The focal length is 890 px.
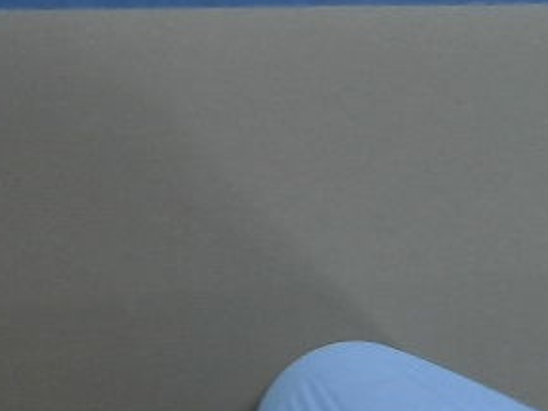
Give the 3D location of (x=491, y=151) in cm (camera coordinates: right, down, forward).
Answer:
(6.1, -1.5, 24.7)

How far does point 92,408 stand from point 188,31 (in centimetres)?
10.2

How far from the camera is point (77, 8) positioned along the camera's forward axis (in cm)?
23.1

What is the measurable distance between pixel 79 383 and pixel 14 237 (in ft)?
0.137

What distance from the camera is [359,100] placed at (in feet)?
0.793

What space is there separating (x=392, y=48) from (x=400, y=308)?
7.2 cm

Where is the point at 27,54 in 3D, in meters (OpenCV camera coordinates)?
(-0.064, -0.039, 0.230)

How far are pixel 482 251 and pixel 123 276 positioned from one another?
0.324 ft

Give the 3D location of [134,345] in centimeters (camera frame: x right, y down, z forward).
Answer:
(-3.7, 3.7, 24.0)

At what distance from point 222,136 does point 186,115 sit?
11mm

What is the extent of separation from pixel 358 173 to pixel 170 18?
0.215 feet

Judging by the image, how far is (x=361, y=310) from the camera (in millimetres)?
246

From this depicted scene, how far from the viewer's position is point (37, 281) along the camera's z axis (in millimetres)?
235

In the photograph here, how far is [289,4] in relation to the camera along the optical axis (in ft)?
0.779

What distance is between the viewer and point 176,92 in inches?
9.27

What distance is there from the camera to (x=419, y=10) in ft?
0.793

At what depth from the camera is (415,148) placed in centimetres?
24.5

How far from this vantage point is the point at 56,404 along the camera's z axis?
238 mm
